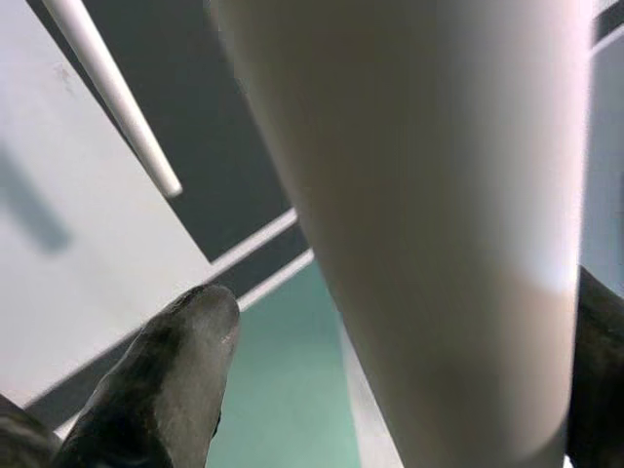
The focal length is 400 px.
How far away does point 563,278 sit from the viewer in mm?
56

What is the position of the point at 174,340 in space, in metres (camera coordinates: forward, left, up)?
(0.071, 0.025, -0.020)

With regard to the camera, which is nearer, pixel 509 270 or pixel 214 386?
pixel 509 270

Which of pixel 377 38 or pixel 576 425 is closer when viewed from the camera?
pixel 377 38

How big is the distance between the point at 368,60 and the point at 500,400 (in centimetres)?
5.4

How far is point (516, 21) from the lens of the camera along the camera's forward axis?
0.042m

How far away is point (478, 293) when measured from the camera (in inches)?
2.18

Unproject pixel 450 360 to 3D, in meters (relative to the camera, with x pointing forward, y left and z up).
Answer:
(0.061, -0.021, -0.020)

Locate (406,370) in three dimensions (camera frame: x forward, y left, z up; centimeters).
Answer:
(6.8, -1.6, -2.4)

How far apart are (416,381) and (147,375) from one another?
45mm

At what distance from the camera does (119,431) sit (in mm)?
56

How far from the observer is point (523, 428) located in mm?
63

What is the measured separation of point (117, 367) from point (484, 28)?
0.073 m

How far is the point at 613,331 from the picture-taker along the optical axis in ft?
0.202

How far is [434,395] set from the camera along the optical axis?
6.7 cm

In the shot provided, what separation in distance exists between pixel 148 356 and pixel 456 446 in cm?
5.7

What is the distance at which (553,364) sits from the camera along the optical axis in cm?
6.0

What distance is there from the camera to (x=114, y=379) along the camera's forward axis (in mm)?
63

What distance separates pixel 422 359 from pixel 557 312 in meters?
0.021

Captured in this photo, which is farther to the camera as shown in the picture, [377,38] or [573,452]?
[573,452]
